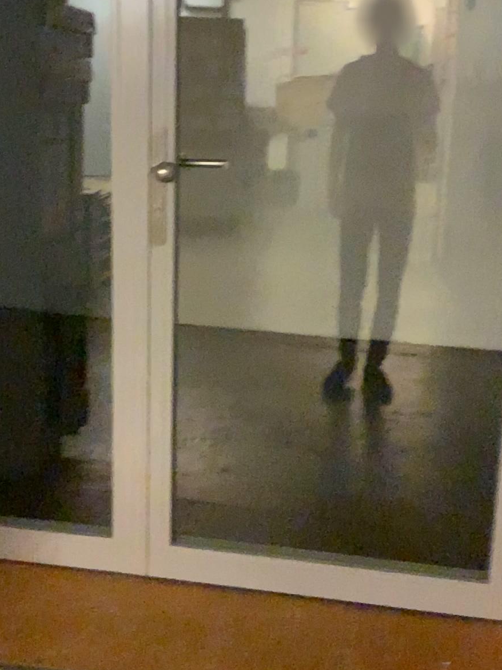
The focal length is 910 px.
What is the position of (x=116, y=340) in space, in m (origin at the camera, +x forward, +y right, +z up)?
(2.22, -0.33, -0.01)

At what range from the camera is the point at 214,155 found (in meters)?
4.24

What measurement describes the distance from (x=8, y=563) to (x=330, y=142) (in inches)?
97.8

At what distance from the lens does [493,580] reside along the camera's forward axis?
2.21 m

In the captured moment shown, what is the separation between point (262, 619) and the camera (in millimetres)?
2236

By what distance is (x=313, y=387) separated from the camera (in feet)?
14.1

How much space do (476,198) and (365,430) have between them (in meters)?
1.33

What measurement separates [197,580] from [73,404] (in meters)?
1.29

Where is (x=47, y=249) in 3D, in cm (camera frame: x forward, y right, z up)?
(443, -99, 41)

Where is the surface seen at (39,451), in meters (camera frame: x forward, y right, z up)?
(3.03, -0.70, -0.38)

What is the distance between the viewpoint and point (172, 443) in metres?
3.24

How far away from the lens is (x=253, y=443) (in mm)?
3304

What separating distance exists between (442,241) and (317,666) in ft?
8.29

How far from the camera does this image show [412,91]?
13.2ft

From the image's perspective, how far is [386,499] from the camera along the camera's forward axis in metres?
2.84

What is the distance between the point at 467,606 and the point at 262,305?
2392 millimetres

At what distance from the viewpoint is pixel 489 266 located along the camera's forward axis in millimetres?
4181
